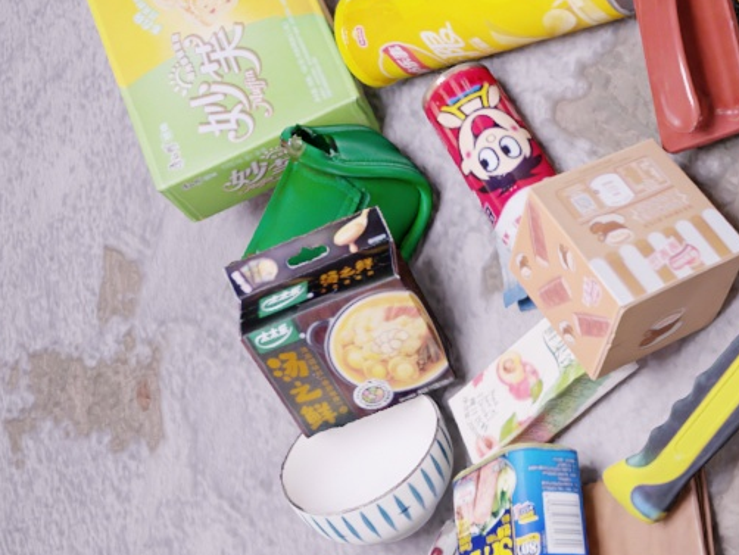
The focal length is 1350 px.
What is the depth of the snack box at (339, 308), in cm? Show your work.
Opposite edges: (298, 235), (371, 414)
Physical size ~ 12.8 cm
Size in the image = sqrt((371 - 298)**2 + (414 - 235)**2) = 193 px
Depth = focal length * physical size / size in the image = 1350 * 12.8 / 193 = 89.5 cm
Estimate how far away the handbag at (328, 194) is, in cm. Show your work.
Opposite edges: (264, 208), (435, 206)
Physical size ~ 11.7 cm
Size in the image = sqrt((435 - 264)**2 + (208 - 206)**2) = 171 px
Depth = focal length * physical size / size in the image = 1350 * 11.7 / 171 = 92.4 cm
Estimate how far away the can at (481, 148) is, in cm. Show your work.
Opposite edges: (431, 86), (514, 234)
Physical size ~ 11.1 cm
Size in the image = sqrt((514 - 431)**2 + (234 - 86)**2) = 170 px
Depth = focal length * physical size / size in the image = 1350 * 11.1 / 170 = 88.1 cm
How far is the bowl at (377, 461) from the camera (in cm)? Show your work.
Opposite edges: (285, 497), (451, 441)
Physical size ~ 11.9 cm
Size in the image = sqrt((451 - 285)**2 + (497 - 441)**2) = 175 px
Depth = focal length * physical size / size in the image = 1350 * 11.9 / 175 = 91.8 cm
